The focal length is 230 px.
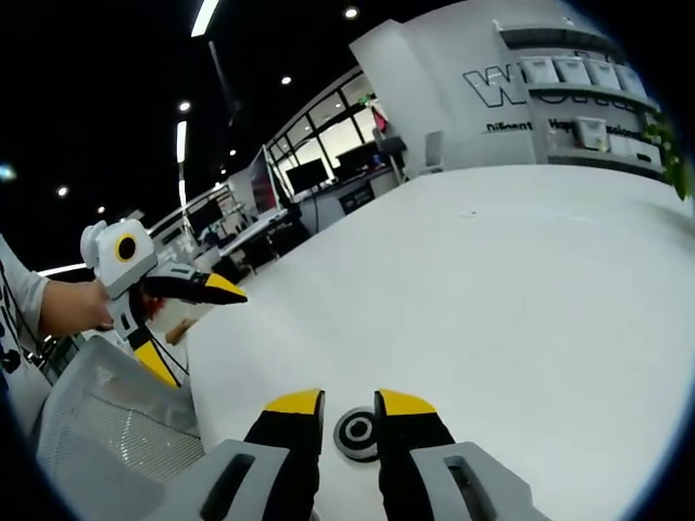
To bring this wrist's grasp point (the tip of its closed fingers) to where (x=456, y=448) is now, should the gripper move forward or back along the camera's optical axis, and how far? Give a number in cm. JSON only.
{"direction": "back", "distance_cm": 7.3}

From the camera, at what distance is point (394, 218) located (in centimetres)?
54.1

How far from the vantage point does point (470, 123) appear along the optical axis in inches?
55.49

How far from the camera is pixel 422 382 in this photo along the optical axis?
0.170m

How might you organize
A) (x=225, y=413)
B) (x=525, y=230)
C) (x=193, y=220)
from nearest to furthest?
(x=225, y=413), (x=525, y=230), (x=193, y=220)

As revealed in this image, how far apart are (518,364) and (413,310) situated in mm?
131

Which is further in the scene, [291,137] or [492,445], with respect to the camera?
[291,137]

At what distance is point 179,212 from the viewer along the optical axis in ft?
11.790

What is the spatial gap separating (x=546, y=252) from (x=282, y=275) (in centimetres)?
50.6

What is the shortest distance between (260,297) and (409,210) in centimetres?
41.2

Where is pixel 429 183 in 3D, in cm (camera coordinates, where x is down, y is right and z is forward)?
(-32.5, 28.0, 73.4)

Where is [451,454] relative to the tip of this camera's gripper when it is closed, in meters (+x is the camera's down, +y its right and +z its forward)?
(-0.007, 0.027, -0.076)

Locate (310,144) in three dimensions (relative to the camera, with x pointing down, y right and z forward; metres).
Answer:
(-2.436, -0.746, 3.743)

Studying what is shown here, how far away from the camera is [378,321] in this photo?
25.6 cm

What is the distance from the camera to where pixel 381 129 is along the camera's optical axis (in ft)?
7.177

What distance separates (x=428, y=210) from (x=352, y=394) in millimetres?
455

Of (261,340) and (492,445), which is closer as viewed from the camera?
(492,445)

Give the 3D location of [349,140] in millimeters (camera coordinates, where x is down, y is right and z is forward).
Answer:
(-2146, -17, 3203)

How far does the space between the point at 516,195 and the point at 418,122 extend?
74.93 inches

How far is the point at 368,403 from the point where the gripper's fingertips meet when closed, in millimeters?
65

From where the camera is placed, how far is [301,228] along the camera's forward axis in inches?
80.82

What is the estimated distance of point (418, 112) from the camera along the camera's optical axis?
5.564 feet

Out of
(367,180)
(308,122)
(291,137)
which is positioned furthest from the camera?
(291,137)

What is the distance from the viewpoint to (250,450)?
5.0 centimetres

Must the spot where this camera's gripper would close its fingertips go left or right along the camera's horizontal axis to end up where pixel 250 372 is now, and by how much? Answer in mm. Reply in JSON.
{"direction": "left", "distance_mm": 131}

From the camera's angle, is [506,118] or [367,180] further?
[367,180]

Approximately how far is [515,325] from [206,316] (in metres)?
0.622
